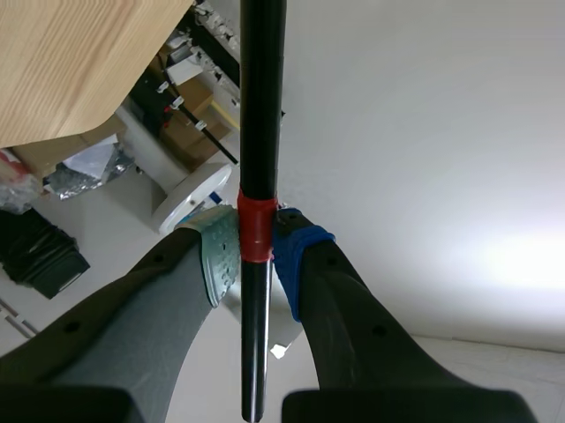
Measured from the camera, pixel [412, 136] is 1.40m away.
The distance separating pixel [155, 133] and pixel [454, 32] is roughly 1.77m.
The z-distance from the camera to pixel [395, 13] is 1.12m.
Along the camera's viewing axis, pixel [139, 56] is 0.37m out.
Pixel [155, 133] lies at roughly 2.19m from the camera.
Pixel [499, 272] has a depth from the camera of 1.59m.
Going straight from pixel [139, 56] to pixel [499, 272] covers 1.74m.
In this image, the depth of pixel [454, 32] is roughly 1.04m.
